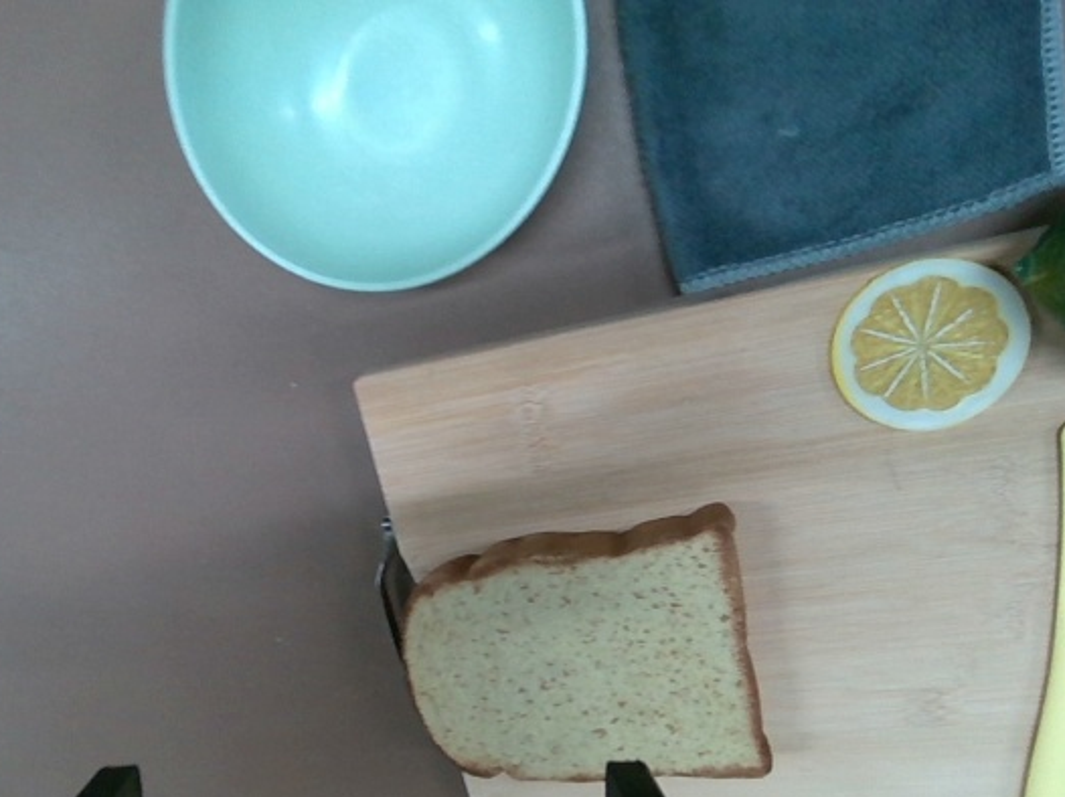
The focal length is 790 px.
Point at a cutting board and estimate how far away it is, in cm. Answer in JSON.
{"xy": [897, 551], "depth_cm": 29.0}
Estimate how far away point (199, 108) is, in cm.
26.1
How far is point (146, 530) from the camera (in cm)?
38.1
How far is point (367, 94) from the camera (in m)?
0.276
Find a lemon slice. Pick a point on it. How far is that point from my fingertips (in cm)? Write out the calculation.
Where the fingertips would meet: pixel (376, 773), depth ~ 16.4 cm
Lemon slice: pixel (934, 338), depth ~ 25.9 cm
Forward = object depth - fingertip depth = 25.9 - 16.4 = 9.5 cm
Right of the fingertips ~ 18.0 cm
Down from the fingertips ~ -11.0 cm
Distance = sqrt(forward**2 + right**2 + down**2) = sqrt(9.5**2 + 18.0**2 + (-11.0)**2) = 23.1 cm
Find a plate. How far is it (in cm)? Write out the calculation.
Pixel: (375, 140)
Opposite edges: (183, 145), (567, 145)
Size in pixels = 567 - 183 = 384 px
Physical size ~ 12.6 cm
Distance from the camera = focal length * physical size / size in pixels = 790 * 12.6 / 384 = 25.9 cm
